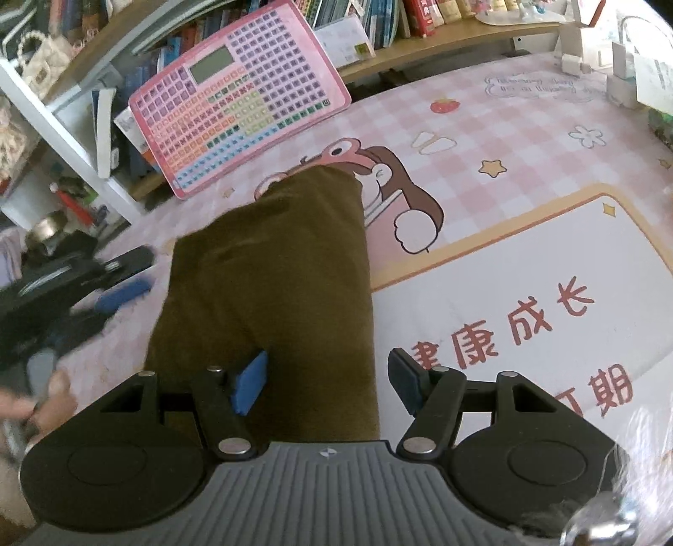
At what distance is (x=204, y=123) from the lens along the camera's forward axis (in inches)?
16.08

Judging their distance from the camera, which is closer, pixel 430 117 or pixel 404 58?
pixel 430 117

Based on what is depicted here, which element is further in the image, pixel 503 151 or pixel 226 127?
pixel 226 127

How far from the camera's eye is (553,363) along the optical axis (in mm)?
138

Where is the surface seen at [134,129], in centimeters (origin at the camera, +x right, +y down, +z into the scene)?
(-32.3, -25.6, 41.7)

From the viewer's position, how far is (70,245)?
0.560 metres

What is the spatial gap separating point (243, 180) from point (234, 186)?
0.049ft

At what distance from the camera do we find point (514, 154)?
9.09 inches

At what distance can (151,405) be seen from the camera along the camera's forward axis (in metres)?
0.064

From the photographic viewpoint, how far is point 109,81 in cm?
50.5

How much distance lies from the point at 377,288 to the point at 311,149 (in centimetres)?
23.7

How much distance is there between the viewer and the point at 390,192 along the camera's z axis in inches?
10.59

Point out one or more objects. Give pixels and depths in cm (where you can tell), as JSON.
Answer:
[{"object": "pink cartoon mat", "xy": [505, 126], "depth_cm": 25.5}, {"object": "white shelf post", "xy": [63, 135]}, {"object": "pink keyboard toy", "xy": [236, 97], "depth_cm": 39.2}, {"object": "olive-brown folded garment", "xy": [269, 294], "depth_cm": 14.0}]

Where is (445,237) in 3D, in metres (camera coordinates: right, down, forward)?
(0.088, -0.032, 0.219)

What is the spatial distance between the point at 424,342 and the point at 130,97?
549 millimetres

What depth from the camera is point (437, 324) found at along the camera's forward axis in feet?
0.609

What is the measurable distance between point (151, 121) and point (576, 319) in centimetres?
57.5

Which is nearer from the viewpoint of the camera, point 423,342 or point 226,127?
point 423,342
